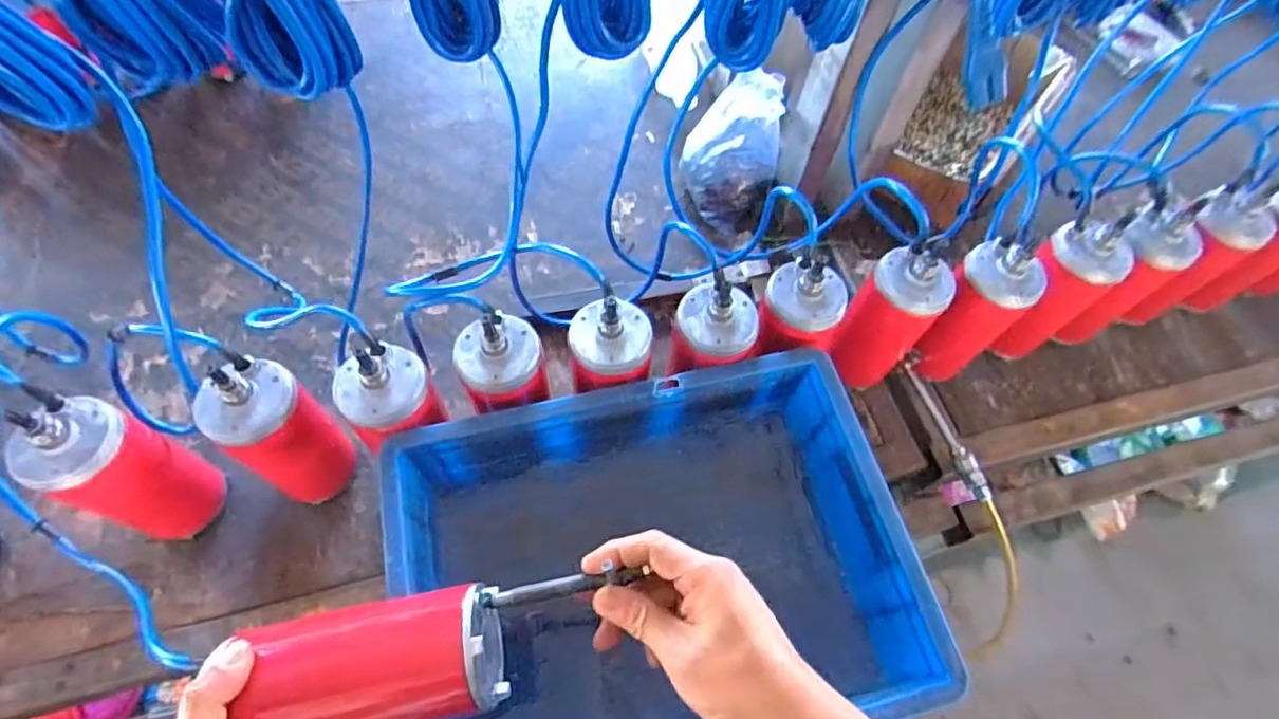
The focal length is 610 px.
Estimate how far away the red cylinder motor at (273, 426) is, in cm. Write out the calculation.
Edge pixels: (207, 376), (353, 477)
Actual size ≈ 16.0 cm
Size in pixels = √((353 - 207)² + (477 - 376)²) = 178 px
Depth = focal length × actual size / size in pixels = 610 × 16.0 / 178 = 54.8 cm
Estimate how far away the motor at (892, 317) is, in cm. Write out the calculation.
Edge pixels: (942, 258), (839, 376)
Actual size ≈ 16.5 cm
Size in pixels = √((942 - 839)² + (376 - 258)²) = 157 px
Depth = focal length × actual size / size in pixels = 610 × 16.5 / 157 = 64.1 cm
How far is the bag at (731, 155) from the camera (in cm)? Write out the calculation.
Edge pixels: (779, 74), (698, 217)
Actual size ≈ 21.3 cm
Size in pixels = √((779 - 698)² + (217 - 74)²) = 164 px
Depth = focal length × actual size / size in pixels = 610 × 21.3 / 164 = 79.2 cm
